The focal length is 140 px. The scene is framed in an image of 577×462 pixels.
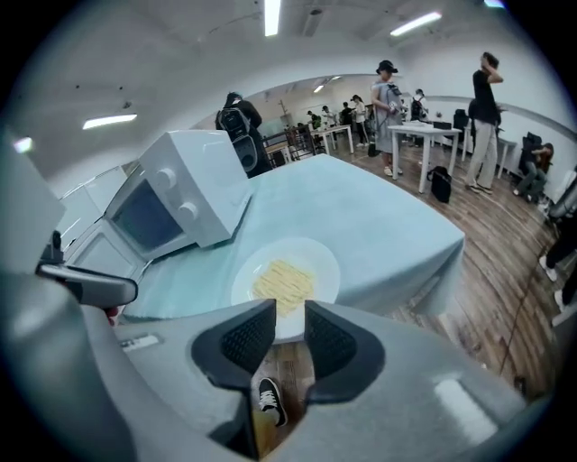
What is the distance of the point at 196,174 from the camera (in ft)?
0.69

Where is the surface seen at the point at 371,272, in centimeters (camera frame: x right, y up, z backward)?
(10.3, -5.0, -15.4)

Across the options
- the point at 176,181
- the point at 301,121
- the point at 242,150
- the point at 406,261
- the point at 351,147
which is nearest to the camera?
the point at 406,261

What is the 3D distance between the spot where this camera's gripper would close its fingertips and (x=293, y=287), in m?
0.06

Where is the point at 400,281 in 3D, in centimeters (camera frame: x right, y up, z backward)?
(14.4, -6.5, -14.5)

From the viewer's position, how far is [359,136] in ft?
11.08

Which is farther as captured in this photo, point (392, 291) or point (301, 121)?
point (301, 121)

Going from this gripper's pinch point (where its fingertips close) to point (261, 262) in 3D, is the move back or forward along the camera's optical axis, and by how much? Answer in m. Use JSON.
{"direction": "forward", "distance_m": 0.107}

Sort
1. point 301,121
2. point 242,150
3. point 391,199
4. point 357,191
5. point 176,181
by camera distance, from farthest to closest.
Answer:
point 301,121 > point 242,150 > point 357,191 > point 391,199 > point 176,181

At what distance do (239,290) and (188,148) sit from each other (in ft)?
0.86

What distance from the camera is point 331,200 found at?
0.31 metres

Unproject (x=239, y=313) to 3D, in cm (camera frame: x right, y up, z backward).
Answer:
(-3.0, -4.7, -7.0)

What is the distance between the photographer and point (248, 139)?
163.9 centimetres

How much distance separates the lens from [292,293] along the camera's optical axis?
0.16 metres

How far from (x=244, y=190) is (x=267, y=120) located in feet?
15.58

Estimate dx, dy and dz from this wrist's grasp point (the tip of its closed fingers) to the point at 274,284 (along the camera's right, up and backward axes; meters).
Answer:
(-0.014, -0.016, -0.067)

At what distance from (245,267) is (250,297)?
57 mm

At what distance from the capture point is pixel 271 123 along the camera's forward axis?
3.69 m

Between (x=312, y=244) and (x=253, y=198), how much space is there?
36.2 centimetres

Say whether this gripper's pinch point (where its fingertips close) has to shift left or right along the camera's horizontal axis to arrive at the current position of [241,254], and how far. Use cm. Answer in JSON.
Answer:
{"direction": "left", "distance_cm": 9.1}

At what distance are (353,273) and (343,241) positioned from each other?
2.34 inches

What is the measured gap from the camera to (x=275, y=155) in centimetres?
330.6

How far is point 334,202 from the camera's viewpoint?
296mm

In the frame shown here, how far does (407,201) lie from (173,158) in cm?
43.7

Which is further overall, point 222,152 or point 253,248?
point 222,152

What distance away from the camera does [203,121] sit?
8.787ft

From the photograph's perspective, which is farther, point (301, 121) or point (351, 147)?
point (301, 121)
